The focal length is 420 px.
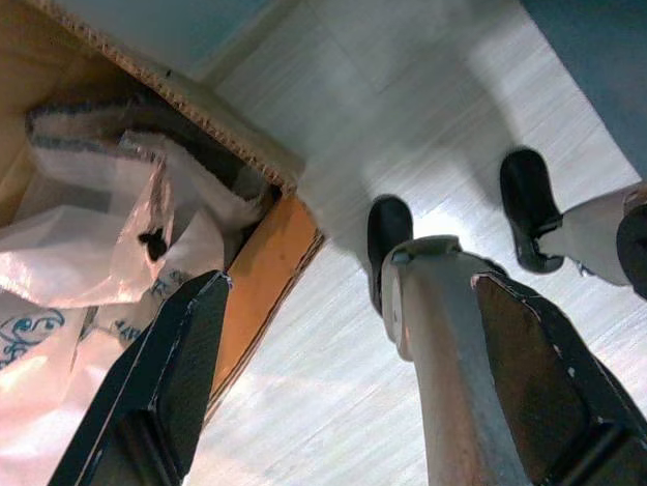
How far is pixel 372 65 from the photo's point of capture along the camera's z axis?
1.957ft

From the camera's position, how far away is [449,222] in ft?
2.071

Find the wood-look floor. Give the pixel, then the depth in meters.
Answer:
(406, 119), 0.608 meters

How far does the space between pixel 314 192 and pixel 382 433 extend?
41.7 cm

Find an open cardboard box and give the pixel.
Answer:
(252,255)

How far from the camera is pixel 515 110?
0.602m

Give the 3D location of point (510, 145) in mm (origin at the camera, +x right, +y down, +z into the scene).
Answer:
(272, -142, 609)

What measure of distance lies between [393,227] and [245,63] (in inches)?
12.19

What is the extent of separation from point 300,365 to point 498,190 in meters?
0.409

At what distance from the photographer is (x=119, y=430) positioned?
0.065 meters

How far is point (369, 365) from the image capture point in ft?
2.243

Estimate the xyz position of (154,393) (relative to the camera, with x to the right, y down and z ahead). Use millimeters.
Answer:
(-28, 24, 69)

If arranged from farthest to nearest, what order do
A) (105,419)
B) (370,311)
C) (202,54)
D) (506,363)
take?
(370,311) > (202,54) > (506,363) > (105,419)

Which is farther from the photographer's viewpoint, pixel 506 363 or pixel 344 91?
pixel 344 91

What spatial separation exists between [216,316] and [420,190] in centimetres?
56.1

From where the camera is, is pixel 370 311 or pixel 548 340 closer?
pixel 548 340

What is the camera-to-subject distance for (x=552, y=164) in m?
0.617

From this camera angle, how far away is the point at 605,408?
67mm

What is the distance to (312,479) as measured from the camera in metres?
0.732
